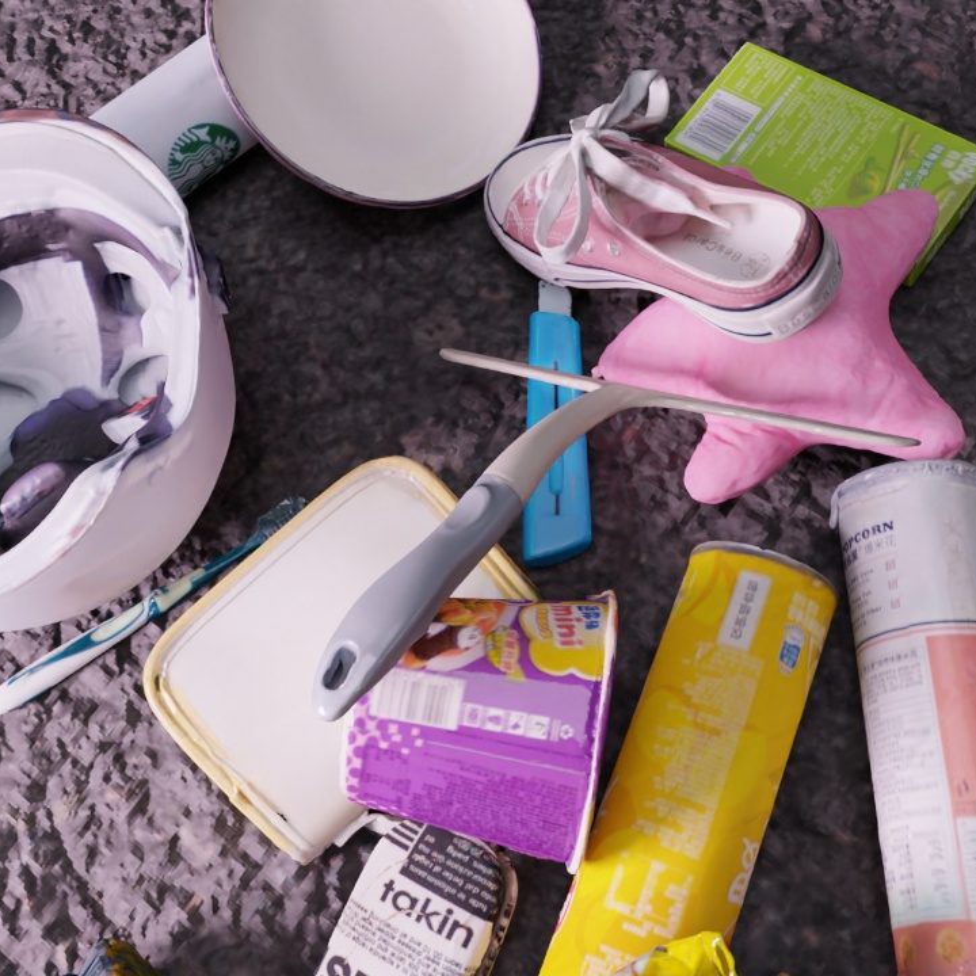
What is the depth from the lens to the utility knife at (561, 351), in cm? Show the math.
Opposite edges: (556, 286), (556, 564)
Real size parallel to the image plane ≈ 14.3 cm
Size in pixels = 564 − 286 = 278 px
Focal length ≈ 1240 px
Depth = focal length × real size ÷ size in pixels = 1240 × 14.3 ÷ 278 = 63.8 cm
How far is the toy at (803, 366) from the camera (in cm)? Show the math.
Opposite edges: (929, 193), (694, 499)
Real size parallel to the image plane ≈ 19.1 cm
Size in pixels = √((929 − 694)² + (499 − 193)²) = 386 px
Depth = focal length × real size ÷ size in pixels = 1240 × 19.1 ÷ 386 = 61.4 cm
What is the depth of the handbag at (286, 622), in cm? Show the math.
Opposite edges: (229, 799), (502, 550)
Real size parallel to the image plane ≈ 17.1 cm
Size in pixels = √((502 − 229)² + (799 − 550)²) = 369 px
Depth = focal length × real size ÷ size in pixels = 1240 × 17.1 ÷ 369 = 57.5 cm
